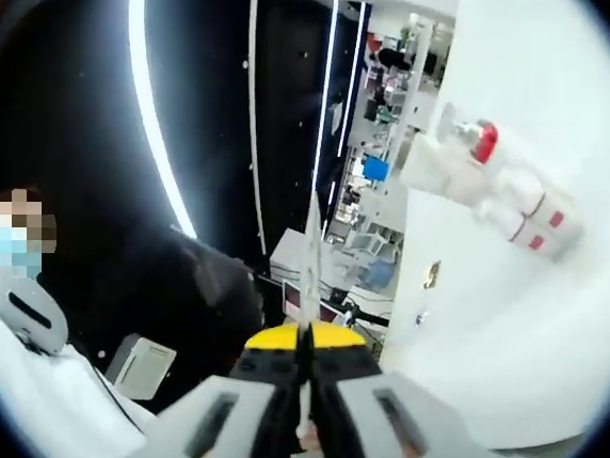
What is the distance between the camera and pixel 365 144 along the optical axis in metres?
5.284

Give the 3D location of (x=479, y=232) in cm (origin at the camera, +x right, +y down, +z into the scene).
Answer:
(29.7, 0.8, 29.6)

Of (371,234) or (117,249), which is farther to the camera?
(371,234)

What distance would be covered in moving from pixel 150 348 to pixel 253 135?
3.069m

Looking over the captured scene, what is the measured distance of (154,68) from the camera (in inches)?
47.20

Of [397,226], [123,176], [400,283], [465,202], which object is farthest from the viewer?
[397,226]

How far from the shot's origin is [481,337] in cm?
19.4

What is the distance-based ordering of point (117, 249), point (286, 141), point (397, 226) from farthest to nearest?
point (286, 141)
point (397, 226)
point (117, 249)

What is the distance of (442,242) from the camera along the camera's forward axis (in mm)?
456

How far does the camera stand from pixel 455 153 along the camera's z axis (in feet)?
0.532

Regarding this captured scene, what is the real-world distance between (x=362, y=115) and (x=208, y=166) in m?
4.259

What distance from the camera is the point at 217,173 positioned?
262.4 cm

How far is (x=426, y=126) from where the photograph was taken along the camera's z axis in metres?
1.892

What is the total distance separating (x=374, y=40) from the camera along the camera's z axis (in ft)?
12.168

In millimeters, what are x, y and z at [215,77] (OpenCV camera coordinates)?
(-962, -1618, 1854)

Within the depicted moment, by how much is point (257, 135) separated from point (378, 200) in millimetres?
1991

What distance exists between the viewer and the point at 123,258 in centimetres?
167.1

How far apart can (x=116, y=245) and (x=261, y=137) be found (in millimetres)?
2476

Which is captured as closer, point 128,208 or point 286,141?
point 128,208

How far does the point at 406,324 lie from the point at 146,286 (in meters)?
2.612

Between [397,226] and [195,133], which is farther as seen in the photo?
[397,226]

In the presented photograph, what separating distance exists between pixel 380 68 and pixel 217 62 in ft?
11.355

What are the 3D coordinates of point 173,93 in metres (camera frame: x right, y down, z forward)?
(-1.233, -1.252, 1.530)
